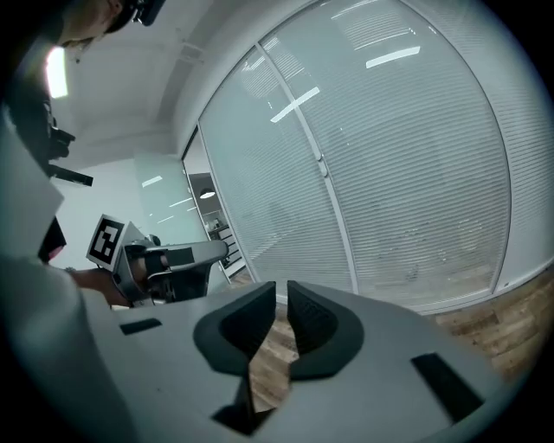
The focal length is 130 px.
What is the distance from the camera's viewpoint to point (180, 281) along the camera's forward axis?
0.465ft

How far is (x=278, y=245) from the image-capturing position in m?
1.139

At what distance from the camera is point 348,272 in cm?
81.7

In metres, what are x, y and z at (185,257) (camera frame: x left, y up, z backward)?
(0.119, -0.050, -0.145)

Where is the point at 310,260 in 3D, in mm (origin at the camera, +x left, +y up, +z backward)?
(-257, -331, -989)

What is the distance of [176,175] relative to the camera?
6.331 ft

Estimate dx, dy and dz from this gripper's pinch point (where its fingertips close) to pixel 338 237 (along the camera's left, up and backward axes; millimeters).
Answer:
(-405, -68, -695)

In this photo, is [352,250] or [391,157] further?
[352,250]

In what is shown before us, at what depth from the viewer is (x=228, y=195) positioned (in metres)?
1.368

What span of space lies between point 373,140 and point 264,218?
37.71 inches

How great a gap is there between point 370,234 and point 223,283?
2481 millimetres

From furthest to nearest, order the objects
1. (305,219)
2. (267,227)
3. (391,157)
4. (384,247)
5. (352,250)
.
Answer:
(267,227), (305,219), (352,250), (384,247), (391,157)

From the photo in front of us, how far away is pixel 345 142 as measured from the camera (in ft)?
2.029

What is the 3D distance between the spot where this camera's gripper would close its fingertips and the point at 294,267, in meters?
1.084

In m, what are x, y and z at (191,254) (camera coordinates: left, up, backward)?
(0.113, -0.047, -0.151)

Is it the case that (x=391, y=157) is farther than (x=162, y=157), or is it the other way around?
(x=162, y=157)

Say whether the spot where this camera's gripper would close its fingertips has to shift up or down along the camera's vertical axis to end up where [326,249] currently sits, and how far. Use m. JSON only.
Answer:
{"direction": "down", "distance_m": 0.163}

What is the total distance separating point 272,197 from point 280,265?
2.094 ft

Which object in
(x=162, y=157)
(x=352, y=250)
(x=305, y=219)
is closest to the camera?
(x=352, y=250)

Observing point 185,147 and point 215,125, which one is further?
point 185,147

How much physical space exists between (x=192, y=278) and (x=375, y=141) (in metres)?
0.876

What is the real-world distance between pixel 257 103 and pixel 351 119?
2.409 feet

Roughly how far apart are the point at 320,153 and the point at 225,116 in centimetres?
107.6

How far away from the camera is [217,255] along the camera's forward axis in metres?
0.164

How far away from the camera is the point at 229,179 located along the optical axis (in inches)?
50.15

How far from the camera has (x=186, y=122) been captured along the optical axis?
1.514 meters

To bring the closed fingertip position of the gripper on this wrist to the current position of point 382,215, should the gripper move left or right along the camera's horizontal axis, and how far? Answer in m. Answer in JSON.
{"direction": "right", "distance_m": 0.586}
